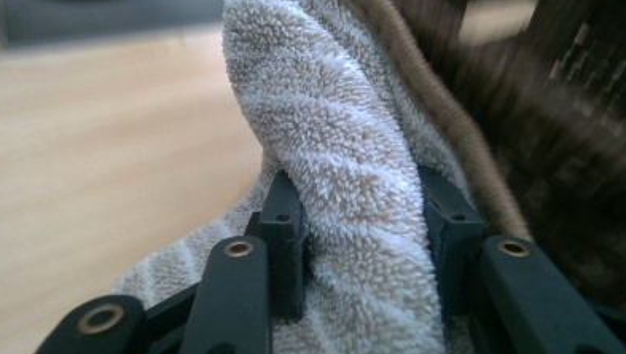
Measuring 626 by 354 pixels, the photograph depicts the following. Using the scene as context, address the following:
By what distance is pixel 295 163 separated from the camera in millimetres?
89

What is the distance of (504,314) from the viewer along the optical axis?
59 mm

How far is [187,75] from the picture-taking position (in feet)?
0.829

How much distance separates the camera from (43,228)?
161mm

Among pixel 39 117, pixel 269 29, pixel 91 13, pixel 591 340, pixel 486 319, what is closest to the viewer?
pixel 591 340

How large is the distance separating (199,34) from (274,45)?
0.764 feet

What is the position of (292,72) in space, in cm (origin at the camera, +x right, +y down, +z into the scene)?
(-0.5, -2.8, 9.1)

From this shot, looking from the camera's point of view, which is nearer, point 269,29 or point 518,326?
point 518,326

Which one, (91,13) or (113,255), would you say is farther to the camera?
(91,13)

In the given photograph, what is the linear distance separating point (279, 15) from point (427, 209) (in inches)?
2.50

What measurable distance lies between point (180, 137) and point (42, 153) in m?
0.071

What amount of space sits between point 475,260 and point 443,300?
0.039 ft

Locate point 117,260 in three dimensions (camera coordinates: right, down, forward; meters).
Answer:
(-0.088, 0.037, 0.156)

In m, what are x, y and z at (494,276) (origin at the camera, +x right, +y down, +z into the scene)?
(0.034, 0.019, 0.064)

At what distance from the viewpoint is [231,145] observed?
21.3 centimetres

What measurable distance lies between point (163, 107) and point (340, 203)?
184 millimetres

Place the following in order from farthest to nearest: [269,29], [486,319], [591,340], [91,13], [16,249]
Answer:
[91,13] → [16,249] → [269,29] → [486,319] → [591,340]

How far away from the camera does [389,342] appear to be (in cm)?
7.2

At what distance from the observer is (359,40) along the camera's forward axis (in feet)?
0.315

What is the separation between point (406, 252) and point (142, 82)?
0.755ft

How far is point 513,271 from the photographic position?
63 millimetres

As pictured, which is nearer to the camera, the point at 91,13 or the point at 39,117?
the point at 39,117

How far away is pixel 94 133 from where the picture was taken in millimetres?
203
